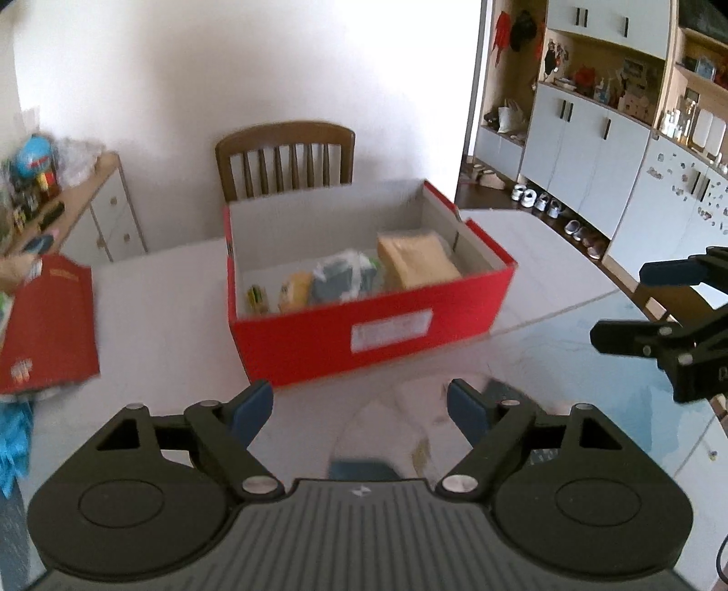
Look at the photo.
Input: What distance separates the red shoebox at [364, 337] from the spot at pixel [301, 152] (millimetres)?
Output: Estimated: 941 mm.
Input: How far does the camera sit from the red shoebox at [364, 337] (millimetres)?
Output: 310 mm from the camera.
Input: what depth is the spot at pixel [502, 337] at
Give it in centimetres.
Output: That's 39.0 cm.
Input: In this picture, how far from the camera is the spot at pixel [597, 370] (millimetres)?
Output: 349 mm from the camera.
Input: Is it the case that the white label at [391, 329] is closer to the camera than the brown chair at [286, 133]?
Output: yep
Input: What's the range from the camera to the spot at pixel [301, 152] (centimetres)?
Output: I'd estimate 105.9 cm.
